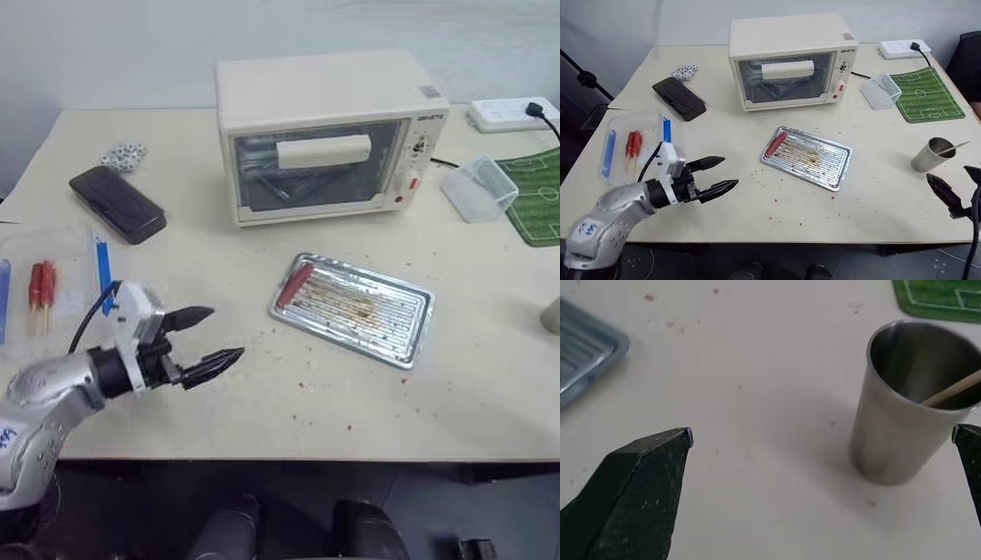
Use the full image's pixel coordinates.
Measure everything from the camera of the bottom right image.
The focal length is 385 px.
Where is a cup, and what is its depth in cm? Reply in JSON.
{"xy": [910, 408], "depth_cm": 19.2}
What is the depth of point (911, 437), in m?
0.213
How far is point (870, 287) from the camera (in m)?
0.390
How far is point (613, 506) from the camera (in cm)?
6.3
